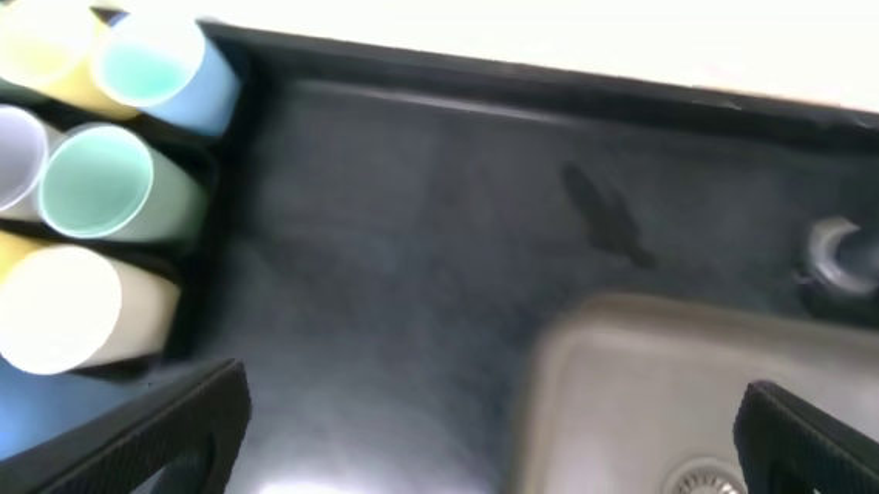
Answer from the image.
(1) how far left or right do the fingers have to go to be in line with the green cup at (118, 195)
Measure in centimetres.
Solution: Left by 25.9 cm
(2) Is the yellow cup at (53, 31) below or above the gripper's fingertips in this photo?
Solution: Above
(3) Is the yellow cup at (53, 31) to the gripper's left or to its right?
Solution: Left
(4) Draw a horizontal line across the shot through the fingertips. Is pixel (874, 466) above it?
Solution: No
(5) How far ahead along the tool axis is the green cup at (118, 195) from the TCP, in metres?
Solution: ~0.235 m
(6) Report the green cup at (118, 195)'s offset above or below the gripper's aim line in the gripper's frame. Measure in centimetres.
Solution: Down by 7.0 cm
